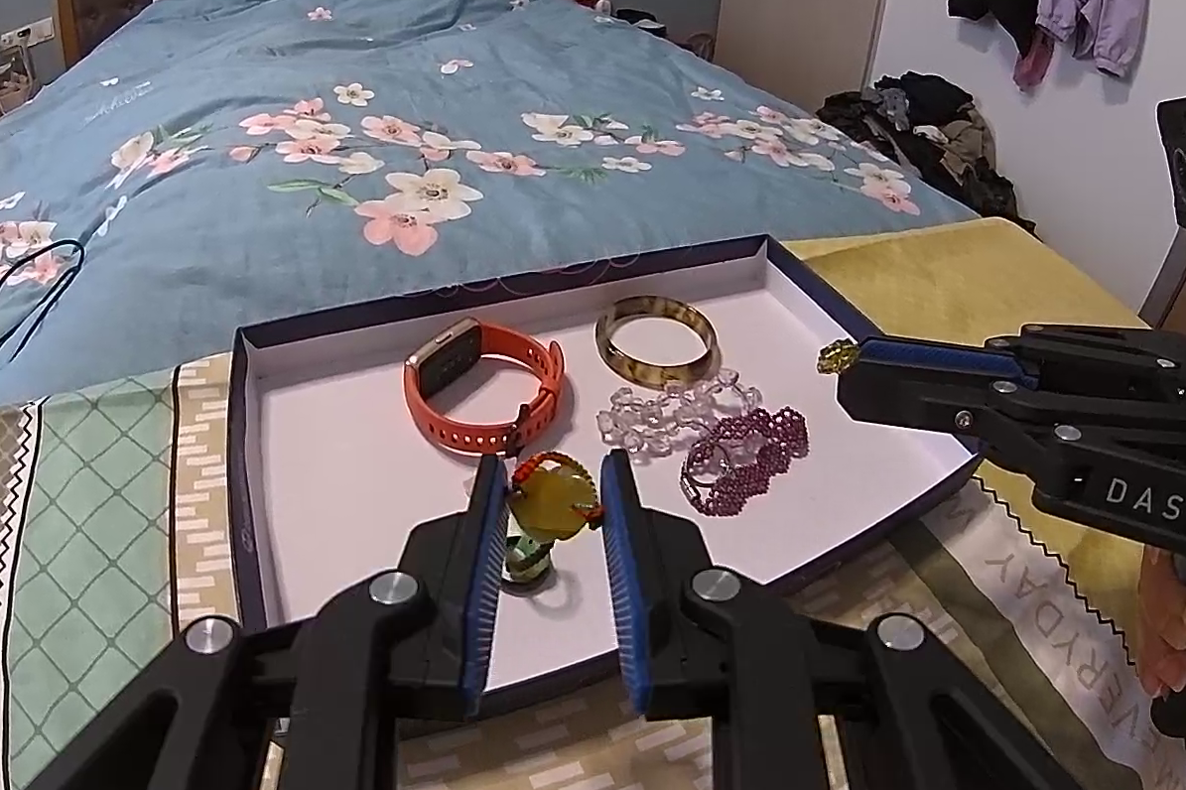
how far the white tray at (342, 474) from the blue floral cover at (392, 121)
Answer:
0.620 meters
